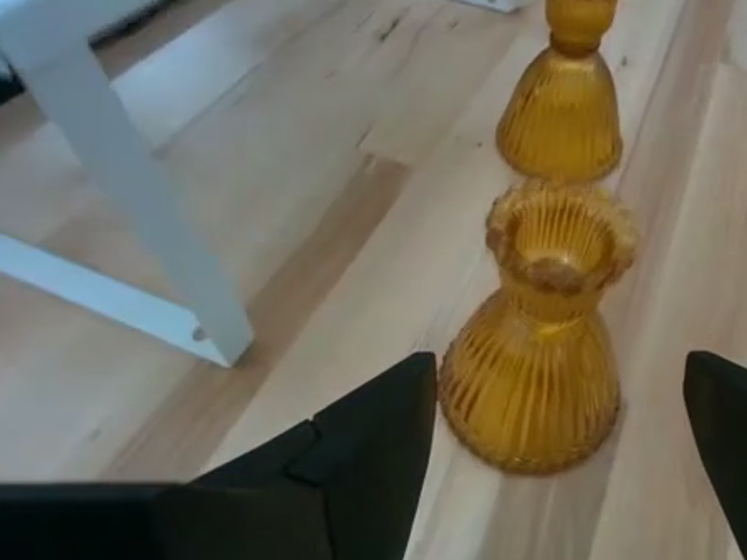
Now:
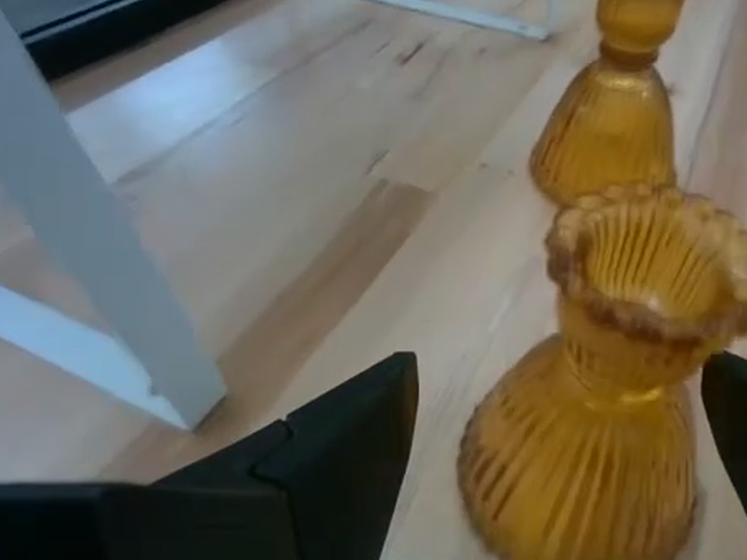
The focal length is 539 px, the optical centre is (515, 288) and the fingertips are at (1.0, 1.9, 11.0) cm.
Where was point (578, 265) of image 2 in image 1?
[508, 238]
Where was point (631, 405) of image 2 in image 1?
[557, 332]
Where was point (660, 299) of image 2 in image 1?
[570, 258]
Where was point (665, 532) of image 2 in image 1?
[589, 426]
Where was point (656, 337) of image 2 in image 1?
[554, 288]
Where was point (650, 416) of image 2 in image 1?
[572, 337]
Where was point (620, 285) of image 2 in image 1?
[541, 250]
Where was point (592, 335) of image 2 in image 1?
[522, 288]
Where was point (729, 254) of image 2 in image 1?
[615, 227]
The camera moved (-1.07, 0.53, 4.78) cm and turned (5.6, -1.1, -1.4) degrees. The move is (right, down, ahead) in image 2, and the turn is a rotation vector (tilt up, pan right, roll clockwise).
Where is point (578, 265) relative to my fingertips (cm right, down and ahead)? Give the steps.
Same point in image 1: (508, 238)
Lens distortion: small
Without the rotation = (508, 238) rotated by (-5.6, 1.1, 1.4) degrees = (519, 291)
Parallax in x = 519 - 578 = -59 px
Pixels from centre = 519 - 515 = 4 px
Depth = (focal length * move right - pixels from centre * move ahead) / parallax = (539 * (-1.07) - 4 * 4.78) / (-59) = (-576.73 - 19.12) / (-59) = -595.85 / (-59) = 10.1 cm
Right of the camera = (x - centre x) * depth / focal length = (578 - 515) * 10.1 / 539 = 1.2 cm
Down from the camera = (y - centre y) * depth / focal length = (265 - 288) * 10.1 / 539 = -0.4 cm
Offset = (right, down, depth) - fingertips = (1.2, -0.4, 10.1) - (1.0, 1.9, 11.0) = (0.2, -2.3, -0.9) cm
Between the fingers? no
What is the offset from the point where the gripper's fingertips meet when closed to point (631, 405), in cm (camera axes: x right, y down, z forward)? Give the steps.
Same point in image 1: (557, 332)
Lens distortion: small
Without the rotation = (557, 332) rotated by (-5.6, 1.1, 1.4) degrees = (566, 387)
Parallax in x = 566 - 631 = -65 px
Pixels from centre = 566 - 515 = 51 px
Depth = (focal length * move right - pixels from centre * move ahead) / parallax = (539 * (-1.07) - 51 * 4.78) / (-65) = (-576.73 - 243.78) / (-65) = -820.51 / (-65) = 12.6 cm
Right of the camera = (x - centre x) * depth / focal length = (631 - 515) * 12.6 / 539 = 2.7 cm
Down from the camera = (y - centre y) * depth / focal length = (405 - 288) * 12.6 / 539 = 2.7 cm
Offset = (right, down, depth) - fingertips = (2.7, 2.7, 12.6) - (1.0, 1.9, 11.0) = (1.7, 0.8, 1.6) cm
Between the fingers? maybe
